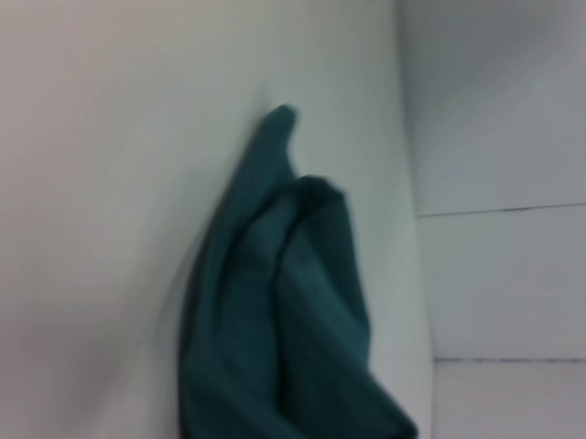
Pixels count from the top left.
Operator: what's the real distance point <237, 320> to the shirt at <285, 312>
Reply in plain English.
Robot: roughly 0.9 in
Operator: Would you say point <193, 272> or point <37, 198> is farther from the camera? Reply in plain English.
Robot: Farther: point <193, 272>
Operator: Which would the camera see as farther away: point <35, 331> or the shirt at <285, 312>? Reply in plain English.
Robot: The shirt at <285, 312>, I'd say.
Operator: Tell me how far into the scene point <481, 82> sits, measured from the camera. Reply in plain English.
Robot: Looks like 33.7 in.
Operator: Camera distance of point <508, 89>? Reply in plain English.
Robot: 33.5 in from the camera.
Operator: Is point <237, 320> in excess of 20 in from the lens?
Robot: No
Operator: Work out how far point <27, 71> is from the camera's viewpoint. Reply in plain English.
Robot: Close to 5.6 in.
